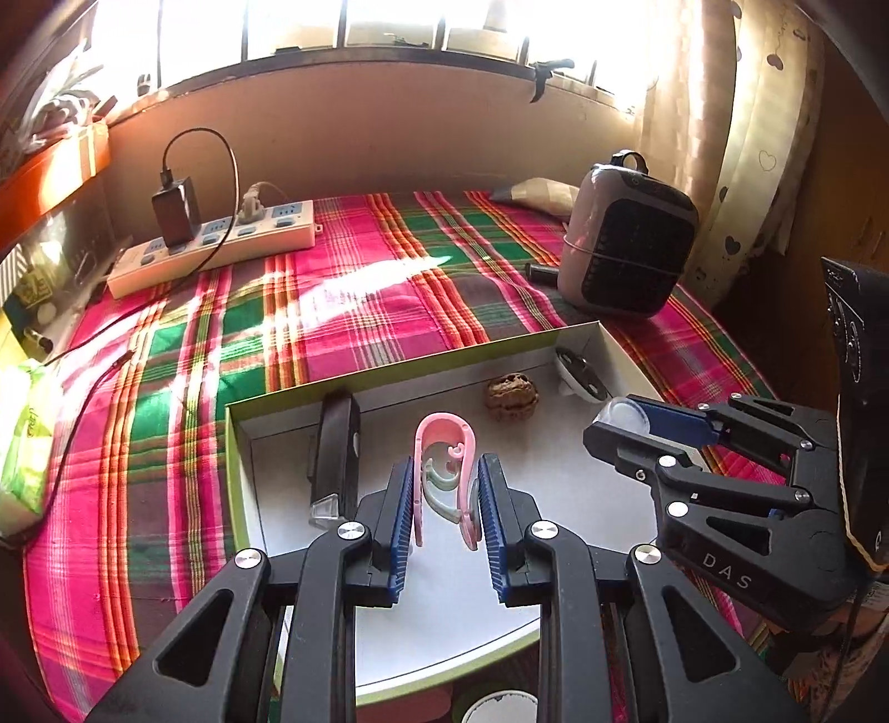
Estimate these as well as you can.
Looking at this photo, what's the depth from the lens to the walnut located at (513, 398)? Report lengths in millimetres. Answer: 186
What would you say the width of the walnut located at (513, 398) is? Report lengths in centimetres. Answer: 3.1
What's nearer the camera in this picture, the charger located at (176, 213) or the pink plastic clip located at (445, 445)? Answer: pink plastic clip
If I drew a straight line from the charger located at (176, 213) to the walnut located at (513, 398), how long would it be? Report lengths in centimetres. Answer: 35.8
